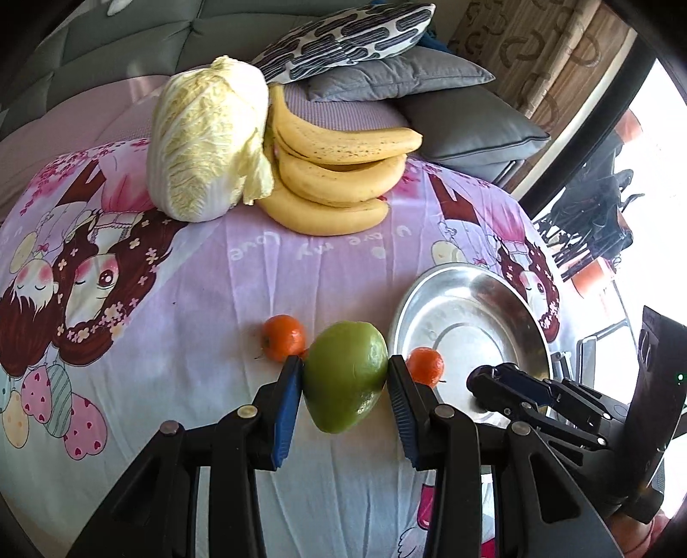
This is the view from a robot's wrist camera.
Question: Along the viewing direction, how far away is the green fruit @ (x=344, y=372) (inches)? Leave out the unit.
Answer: 4.1

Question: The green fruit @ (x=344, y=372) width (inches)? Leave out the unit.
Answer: 1.4

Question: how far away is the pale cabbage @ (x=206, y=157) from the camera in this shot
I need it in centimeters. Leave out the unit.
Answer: 16.1

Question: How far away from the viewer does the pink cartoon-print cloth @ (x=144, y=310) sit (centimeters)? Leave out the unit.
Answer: 19.0

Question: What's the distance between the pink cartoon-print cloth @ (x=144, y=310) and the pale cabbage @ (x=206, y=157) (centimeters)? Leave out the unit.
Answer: 14.4

